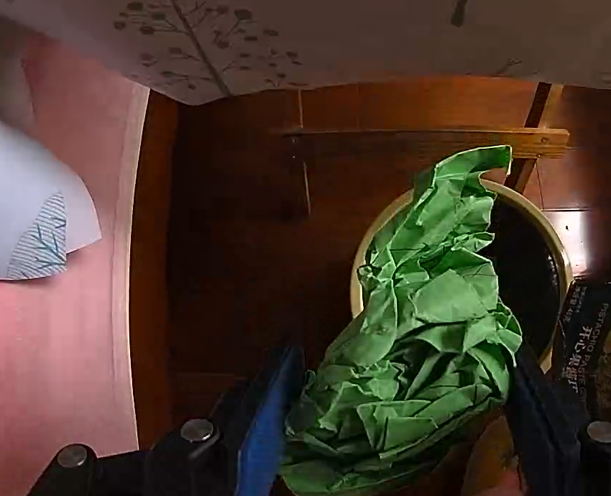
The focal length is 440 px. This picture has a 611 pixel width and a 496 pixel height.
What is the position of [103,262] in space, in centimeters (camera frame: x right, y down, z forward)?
(-17.2, 1.2, 34.7)

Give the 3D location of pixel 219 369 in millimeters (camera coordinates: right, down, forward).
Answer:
(-137, 185, 658)

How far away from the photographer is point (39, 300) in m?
0.251

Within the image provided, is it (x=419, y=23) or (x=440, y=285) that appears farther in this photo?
(x=419, y=23)

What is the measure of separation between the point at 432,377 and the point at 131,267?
0.403m

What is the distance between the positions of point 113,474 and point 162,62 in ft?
0.520

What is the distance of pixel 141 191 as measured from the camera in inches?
18.30

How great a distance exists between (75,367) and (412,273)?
0.926ft

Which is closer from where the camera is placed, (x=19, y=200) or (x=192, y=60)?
(x=192, y=60)

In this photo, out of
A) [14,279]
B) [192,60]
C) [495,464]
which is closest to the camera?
[192,60]

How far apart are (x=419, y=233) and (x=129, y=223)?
367mm

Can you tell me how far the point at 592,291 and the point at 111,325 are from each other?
13.96 inches

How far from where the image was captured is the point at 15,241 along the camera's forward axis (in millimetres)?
209

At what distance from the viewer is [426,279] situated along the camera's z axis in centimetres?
9.8

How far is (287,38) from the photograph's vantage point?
0.159 meters

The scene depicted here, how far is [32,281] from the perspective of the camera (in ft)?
0.804

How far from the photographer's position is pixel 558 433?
6.6 centimetres

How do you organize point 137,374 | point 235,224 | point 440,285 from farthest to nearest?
point 235,224 → point 137,374 → point 440,285

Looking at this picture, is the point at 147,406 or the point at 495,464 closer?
the point at 147,406

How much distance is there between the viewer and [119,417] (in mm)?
353

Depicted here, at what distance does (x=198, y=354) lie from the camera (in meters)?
0.665

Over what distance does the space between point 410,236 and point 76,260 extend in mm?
281

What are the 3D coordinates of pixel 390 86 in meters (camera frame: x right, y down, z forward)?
(0.143, -0.285, 0.735)
